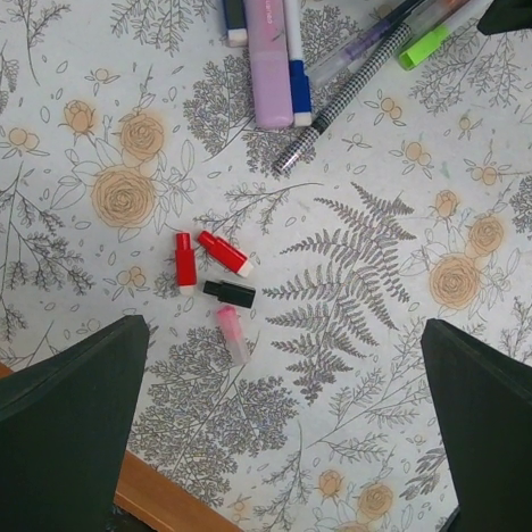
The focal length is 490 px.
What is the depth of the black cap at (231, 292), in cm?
31.4
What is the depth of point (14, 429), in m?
0.077
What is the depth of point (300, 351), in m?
0.343
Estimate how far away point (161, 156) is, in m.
0.314
